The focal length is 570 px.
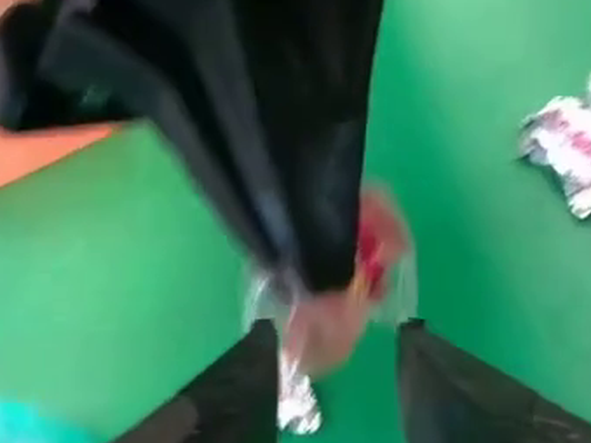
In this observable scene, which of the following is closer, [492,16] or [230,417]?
[230,417]

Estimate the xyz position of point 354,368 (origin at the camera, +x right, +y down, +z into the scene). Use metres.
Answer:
(0.024, 0.061, 0.233)

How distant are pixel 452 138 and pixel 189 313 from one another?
0.497ft

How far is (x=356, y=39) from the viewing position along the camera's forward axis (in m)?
0.11

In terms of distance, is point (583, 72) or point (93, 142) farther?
point (93, 142)

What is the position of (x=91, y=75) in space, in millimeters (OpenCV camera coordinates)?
(-46, -32, 127)

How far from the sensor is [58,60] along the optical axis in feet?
0.42

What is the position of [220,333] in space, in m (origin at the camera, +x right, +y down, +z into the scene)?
(-0.036, 0.054, 0.268)

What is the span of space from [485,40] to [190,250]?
0.590 feet

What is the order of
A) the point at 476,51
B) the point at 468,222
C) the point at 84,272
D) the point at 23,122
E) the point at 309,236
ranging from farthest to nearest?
the point at 84,272, the point at 476,51, the point at 468,222, the point at 23,122, the point at 309,236

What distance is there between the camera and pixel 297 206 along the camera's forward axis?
10.6cm

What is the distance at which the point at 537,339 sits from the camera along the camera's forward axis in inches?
8.18

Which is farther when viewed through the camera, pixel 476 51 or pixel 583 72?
pixel 476 51

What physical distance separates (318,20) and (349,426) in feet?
0.55

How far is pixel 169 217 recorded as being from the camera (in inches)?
12.42

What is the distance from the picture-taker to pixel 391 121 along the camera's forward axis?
0.28 meters

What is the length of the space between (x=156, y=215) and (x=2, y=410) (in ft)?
0.43

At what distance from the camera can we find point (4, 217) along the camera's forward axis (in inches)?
15.07

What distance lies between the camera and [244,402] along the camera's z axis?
0.236ft

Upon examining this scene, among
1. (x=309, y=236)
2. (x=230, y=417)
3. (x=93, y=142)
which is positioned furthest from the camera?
(x=93, y=142)

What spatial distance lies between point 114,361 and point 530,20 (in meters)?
0.27

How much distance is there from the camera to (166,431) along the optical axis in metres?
0.06

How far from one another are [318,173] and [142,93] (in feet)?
0.14
